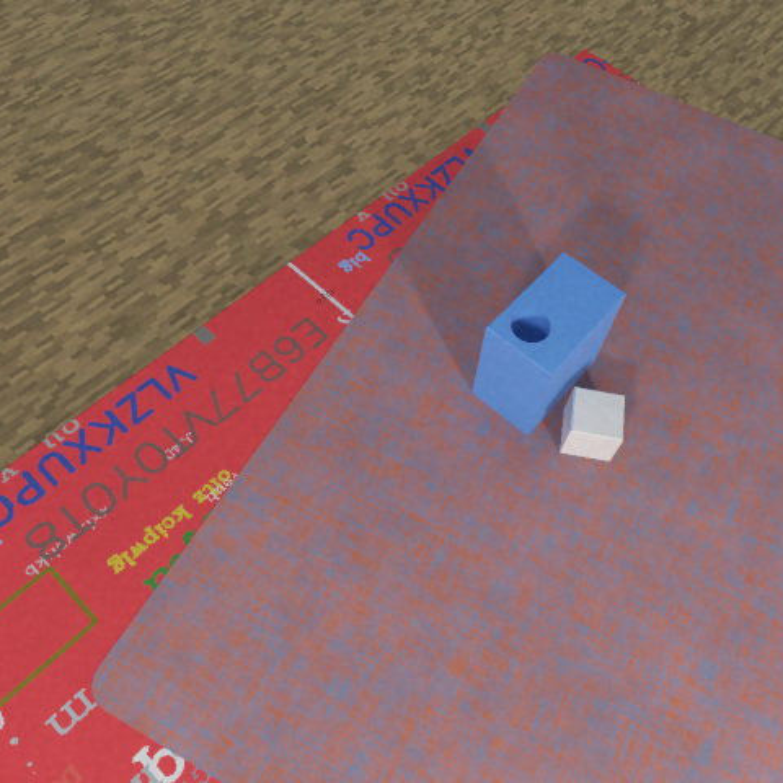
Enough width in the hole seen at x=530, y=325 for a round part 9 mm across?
yes
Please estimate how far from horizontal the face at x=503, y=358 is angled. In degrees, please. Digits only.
90
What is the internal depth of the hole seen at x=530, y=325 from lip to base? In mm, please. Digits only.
19
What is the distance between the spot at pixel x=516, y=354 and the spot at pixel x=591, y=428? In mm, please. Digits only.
58
